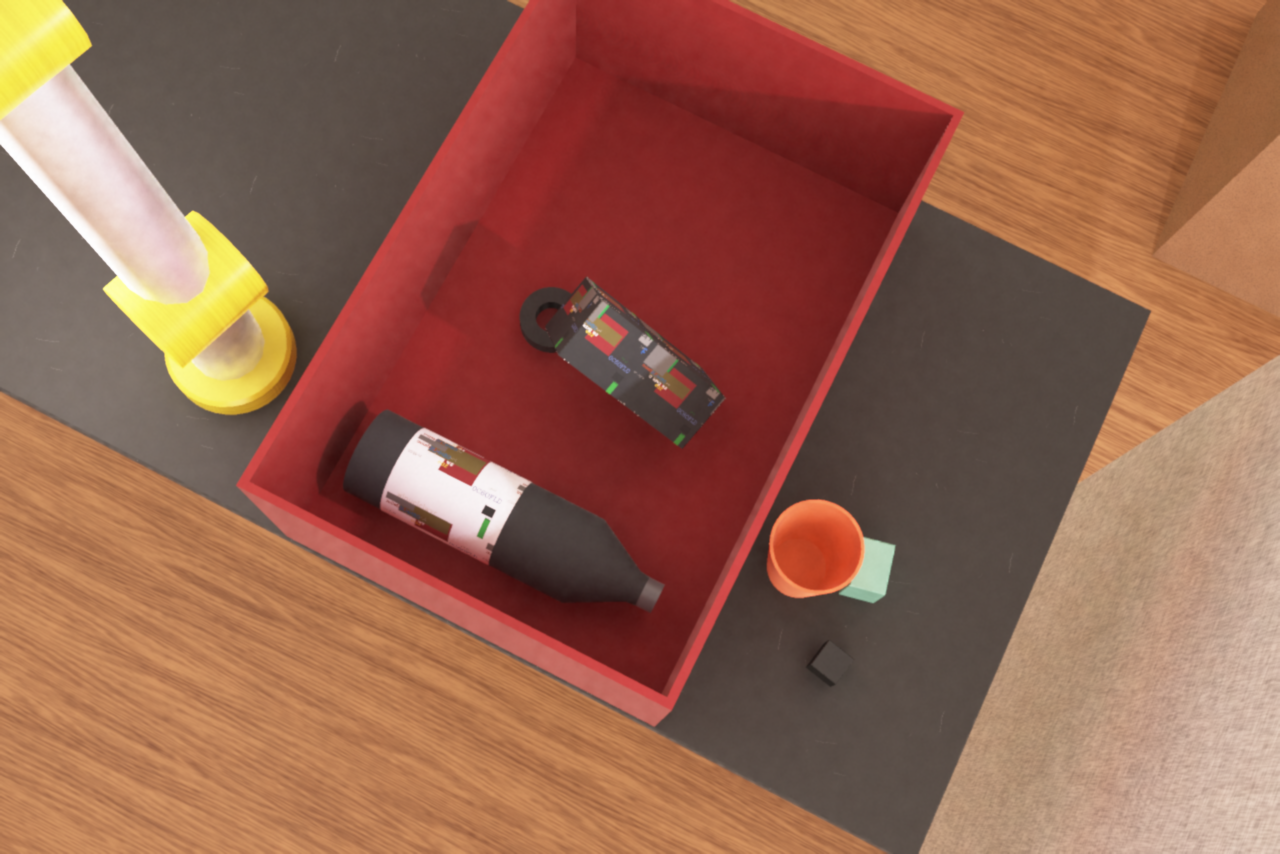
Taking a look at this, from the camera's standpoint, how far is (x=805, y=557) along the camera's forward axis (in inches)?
54.60

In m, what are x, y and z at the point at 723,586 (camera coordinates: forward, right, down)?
(1.157, 0.068, 0.131)

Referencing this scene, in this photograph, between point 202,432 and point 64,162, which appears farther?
point 202,432

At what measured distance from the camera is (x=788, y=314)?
1454 mm

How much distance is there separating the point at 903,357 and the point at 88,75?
904mm

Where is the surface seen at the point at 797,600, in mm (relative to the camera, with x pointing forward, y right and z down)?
(1379, 154, 170)

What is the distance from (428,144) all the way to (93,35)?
37.7cm

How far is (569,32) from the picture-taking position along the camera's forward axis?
4.746ft

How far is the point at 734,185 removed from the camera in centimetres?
148.9

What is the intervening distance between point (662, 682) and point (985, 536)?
1.164 ft

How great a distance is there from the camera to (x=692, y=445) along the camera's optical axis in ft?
4.632

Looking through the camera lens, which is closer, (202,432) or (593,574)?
(593,574)

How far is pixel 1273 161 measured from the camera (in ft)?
6.315

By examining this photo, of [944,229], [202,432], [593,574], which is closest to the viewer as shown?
[593,574]

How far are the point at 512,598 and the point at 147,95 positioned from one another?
0.660 m

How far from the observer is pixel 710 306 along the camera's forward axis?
57.16 inches

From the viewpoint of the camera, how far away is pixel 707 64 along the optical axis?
140.4 cm
